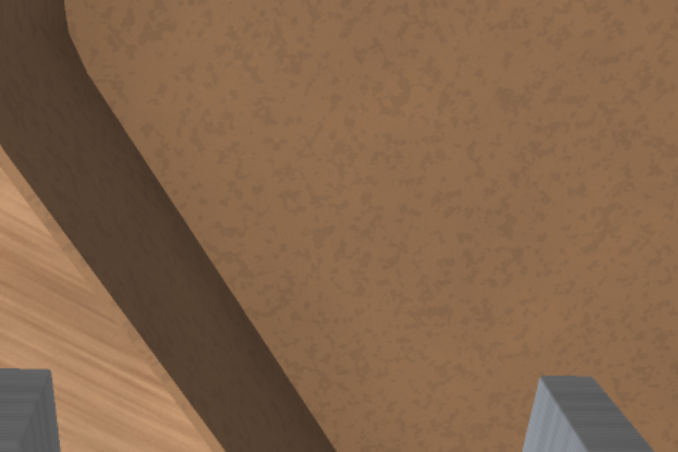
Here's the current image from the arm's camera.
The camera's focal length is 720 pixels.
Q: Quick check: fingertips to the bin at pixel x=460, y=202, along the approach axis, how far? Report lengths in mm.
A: 103 mm
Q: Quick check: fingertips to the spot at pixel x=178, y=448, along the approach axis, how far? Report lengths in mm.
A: 102 mm
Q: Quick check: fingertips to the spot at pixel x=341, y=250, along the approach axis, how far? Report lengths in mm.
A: 102 mm
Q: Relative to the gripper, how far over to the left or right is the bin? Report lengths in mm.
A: 57 mm right
